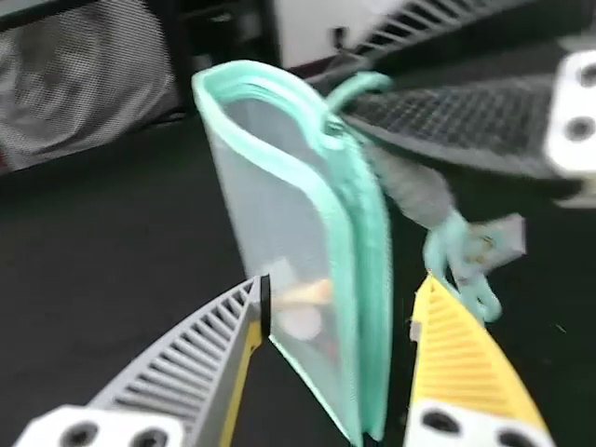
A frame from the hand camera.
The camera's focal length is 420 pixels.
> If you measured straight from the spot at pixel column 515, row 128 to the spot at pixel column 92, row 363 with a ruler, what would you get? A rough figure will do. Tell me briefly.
~350 mm
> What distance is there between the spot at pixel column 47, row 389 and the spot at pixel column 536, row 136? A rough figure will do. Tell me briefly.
Looks like 372 mm.
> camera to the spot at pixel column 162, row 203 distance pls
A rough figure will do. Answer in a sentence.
That's 444 mm.
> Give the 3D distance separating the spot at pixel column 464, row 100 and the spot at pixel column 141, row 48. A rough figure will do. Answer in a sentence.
It's about 598 mm.
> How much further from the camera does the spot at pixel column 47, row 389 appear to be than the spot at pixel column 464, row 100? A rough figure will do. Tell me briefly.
231 mm farther.
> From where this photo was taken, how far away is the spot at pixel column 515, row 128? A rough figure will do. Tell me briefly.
Maybe 88 mm.
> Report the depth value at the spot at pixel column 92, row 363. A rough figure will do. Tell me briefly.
Maybe 339 mm.
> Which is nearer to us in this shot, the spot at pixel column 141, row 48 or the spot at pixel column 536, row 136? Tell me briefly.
Closer: the spot at pixel column 536, row 136
